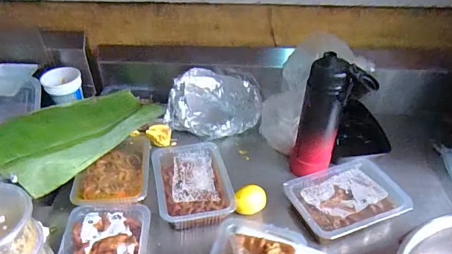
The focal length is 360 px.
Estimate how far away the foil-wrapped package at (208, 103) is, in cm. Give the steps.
Edges: (167, 103), (263, 103)
Actual size ≈ 22.8 cm
Size in pixels = 263 - 167 = 96 px
Depth = focal length * actual size / size in pixels = 360 * 22.8 / 96 = 85.5 cm
